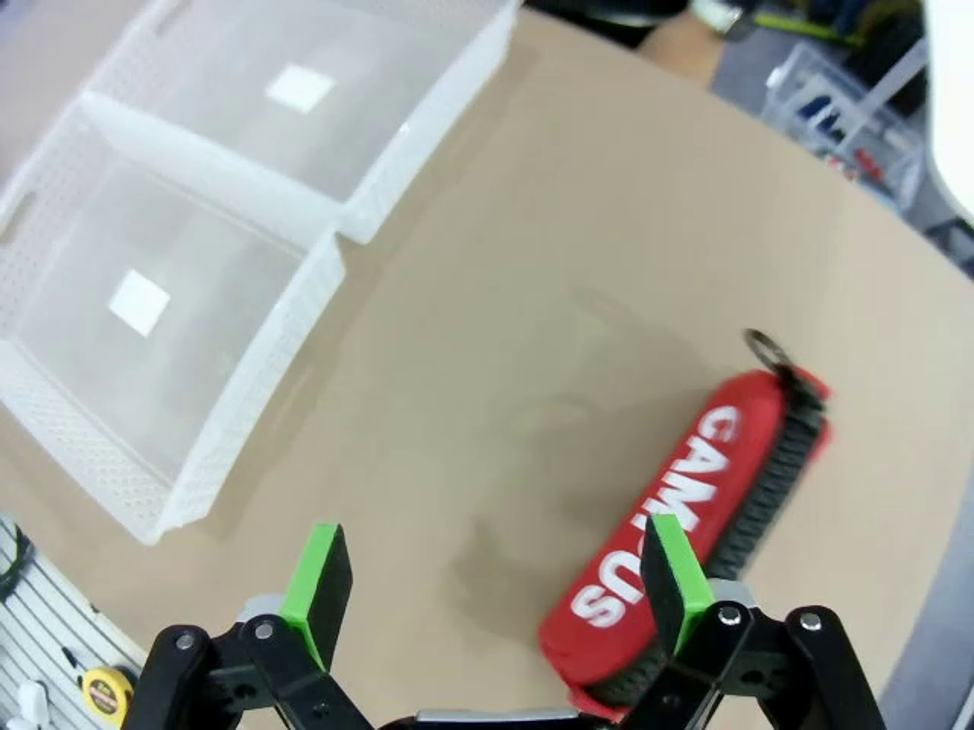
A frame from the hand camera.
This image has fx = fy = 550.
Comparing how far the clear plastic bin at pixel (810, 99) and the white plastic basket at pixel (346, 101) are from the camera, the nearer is the white plastic basket.
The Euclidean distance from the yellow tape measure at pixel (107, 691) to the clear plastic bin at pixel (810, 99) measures 2.01 metres.
